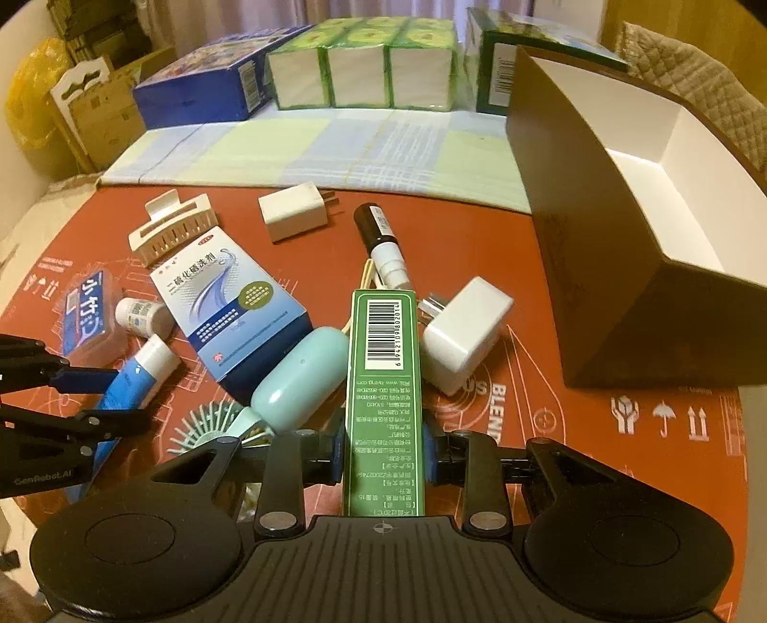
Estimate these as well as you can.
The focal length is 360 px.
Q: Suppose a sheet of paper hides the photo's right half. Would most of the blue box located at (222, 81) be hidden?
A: No
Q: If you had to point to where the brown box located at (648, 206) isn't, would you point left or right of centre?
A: Left
